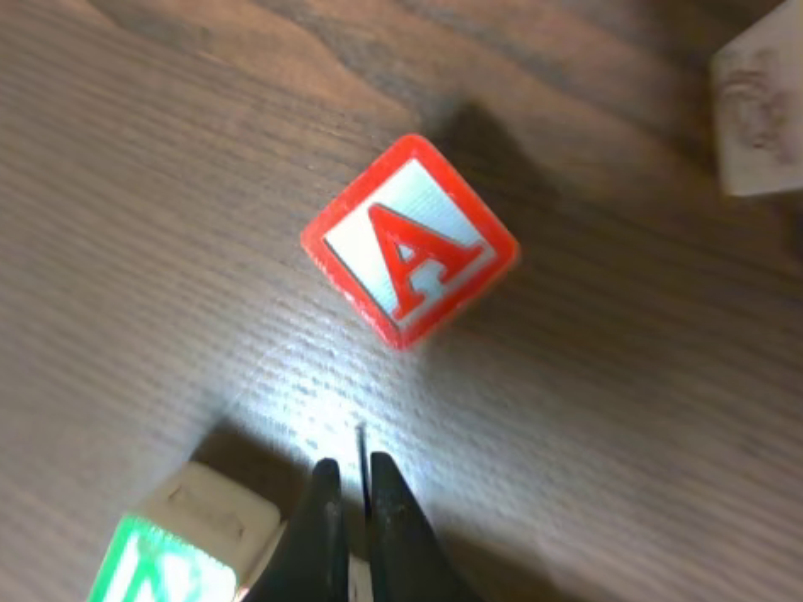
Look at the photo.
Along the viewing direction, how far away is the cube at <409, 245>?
101 mm
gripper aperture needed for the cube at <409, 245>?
30 mm
